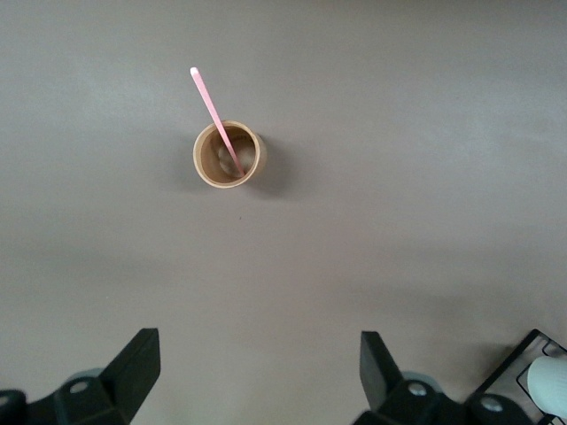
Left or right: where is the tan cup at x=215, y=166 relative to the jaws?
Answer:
Left
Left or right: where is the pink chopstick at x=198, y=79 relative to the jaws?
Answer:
Left
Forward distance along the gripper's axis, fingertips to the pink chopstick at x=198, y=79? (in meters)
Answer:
0.198 meters
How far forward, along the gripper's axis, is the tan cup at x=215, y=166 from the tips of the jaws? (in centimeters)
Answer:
34.6 centimeters
